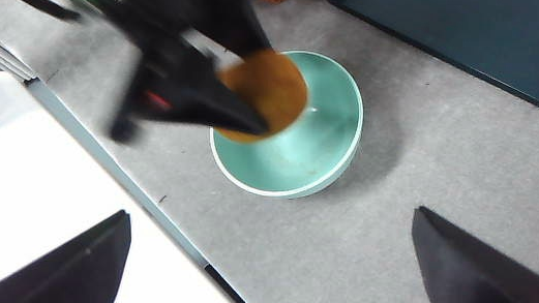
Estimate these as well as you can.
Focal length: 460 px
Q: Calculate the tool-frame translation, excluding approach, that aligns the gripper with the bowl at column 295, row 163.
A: Right 1.9 centimetres, down 10.9 centimetres.
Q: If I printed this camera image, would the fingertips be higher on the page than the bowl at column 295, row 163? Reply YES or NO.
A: NO.
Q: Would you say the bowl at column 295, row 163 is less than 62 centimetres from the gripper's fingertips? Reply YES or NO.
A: YES.
